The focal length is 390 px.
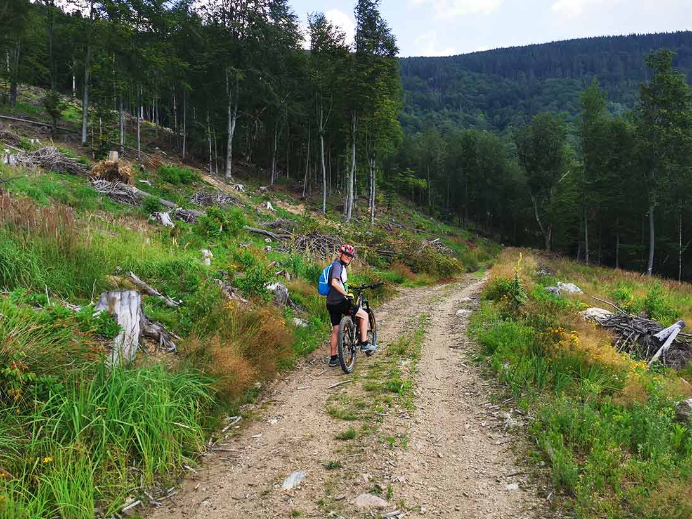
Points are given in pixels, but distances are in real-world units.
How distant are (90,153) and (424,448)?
25132 mm

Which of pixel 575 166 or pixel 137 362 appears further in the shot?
pixel 575 166

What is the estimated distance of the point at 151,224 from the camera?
38.2 feet

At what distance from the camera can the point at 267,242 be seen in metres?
14.8

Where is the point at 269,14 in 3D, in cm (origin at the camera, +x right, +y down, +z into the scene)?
(-612, -1963, 3140)

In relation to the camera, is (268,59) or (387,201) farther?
(387,201)

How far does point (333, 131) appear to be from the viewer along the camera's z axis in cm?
3814

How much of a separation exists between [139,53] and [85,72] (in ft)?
11.9

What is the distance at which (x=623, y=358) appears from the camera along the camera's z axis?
22.4 ft

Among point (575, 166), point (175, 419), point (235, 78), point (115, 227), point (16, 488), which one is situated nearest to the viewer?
point (16, 488)

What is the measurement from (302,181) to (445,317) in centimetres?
3841

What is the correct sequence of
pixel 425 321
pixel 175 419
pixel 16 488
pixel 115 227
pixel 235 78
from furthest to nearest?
1. pixel 235 78
2. pixel 425 321
3. pixel 115 227
4. pixel 175 419
5. pixel 16 488

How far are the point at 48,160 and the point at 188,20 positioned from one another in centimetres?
2076

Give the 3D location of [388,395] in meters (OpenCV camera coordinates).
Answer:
(0.61, 1.96, 5.66)

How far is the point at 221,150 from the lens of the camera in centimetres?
4305

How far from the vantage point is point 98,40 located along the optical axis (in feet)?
77.1

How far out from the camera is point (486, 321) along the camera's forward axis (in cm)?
987

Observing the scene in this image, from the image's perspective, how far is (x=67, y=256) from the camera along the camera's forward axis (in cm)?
626

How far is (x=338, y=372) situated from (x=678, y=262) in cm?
4870

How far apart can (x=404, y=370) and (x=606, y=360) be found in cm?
323

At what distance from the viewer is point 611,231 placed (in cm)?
4690

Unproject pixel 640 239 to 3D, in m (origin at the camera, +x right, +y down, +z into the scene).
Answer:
(31.36, -2.12, 42.40)

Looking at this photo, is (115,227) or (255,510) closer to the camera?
(255,510)
